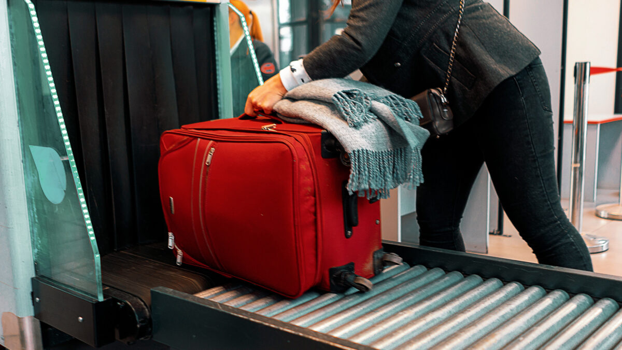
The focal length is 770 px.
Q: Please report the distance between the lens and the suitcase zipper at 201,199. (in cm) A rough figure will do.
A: 221
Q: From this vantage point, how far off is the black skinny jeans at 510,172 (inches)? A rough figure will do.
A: 83
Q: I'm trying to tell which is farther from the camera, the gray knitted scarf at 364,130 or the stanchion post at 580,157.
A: stanchion post
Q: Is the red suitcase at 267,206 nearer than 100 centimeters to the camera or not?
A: no
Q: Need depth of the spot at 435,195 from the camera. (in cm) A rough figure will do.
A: 238
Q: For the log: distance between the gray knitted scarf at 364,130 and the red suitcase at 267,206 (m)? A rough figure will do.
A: 0.33
